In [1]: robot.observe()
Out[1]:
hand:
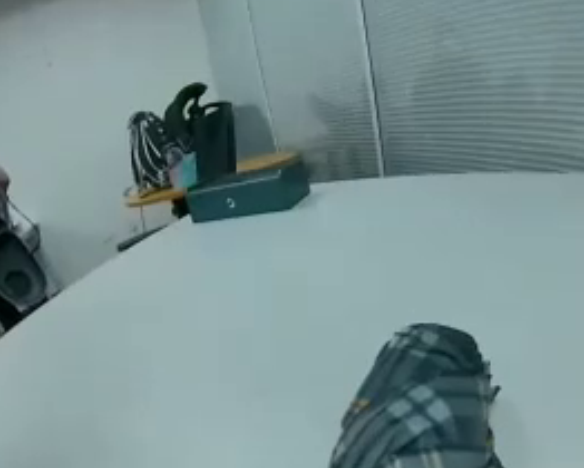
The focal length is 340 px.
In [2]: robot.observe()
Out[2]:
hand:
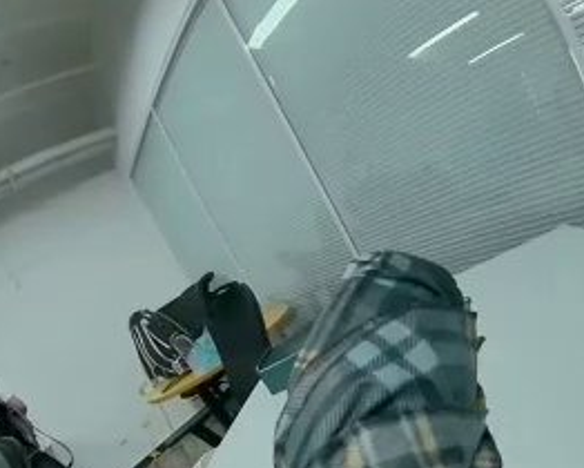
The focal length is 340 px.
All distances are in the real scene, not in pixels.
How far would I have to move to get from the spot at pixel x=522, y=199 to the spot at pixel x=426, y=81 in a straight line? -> 18.5 in
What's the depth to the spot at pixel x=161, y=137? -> 91.5 in
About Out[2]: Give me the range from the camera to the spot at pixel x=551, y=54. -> 27.1 in
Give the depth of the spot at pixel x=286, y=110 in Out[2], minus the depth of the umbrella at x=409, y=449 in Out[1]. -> 53.8 in
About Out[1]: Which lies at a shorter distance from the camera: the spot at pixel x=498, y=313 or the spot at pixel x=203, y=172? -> The spot at pixel x=498, y=313
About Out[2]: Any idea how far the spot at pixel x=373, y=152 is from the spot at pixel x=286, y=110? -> 17.8 in
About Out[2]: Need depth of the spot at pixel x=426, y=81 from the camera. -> 38.6 in
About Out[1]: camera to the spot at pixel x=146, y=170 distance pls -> 69.8 in
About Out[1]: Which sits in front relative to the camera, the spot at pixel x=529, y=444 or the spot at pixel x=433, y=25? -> The spot at pixel x=529, y=444
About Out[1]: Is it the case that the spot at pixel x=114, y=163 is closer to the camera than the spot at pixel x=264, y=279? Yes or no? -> No
